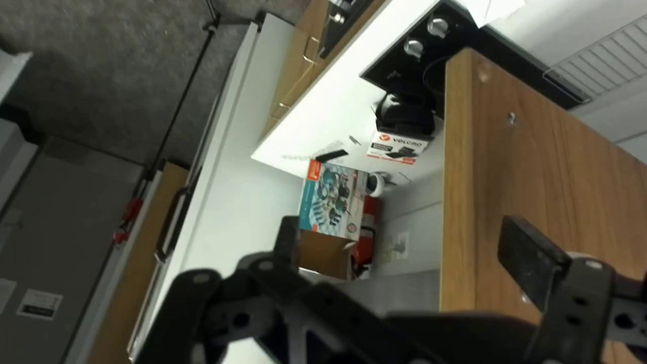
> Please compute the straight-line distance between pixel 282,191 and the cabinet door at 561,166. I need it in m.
Approximately 1.28 m
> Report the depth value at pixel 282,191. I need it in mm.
Approximately 1470 mm
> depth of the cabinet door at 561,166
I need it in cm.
Approximately 23 cm
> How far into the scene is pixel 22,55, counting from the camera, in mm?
Approximately 2510 mm
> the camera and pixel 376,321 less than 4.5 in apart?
Yep
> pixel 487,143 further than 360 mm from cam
Nope
